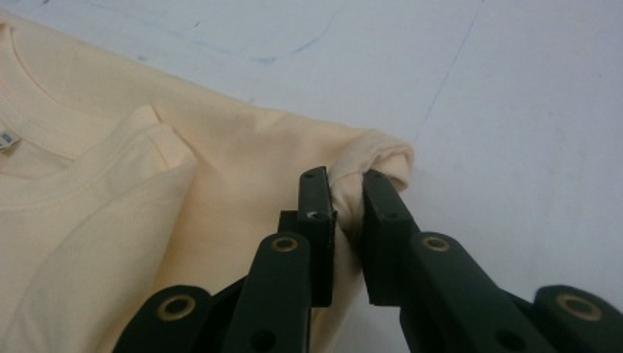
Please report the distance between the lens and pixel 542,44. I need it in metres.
That's 0.159 m.
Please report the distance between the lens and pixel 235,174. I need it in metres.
That's 0.115 m.
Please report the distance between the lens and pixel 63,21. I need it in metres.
That's 0.208 m.
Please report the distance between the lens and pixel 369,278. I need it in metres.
That's 0.078 m.
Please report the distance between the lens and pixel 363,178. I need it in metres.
That's 0.094 m.
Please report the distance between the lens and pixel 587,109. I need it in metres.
That's 0.138 m.
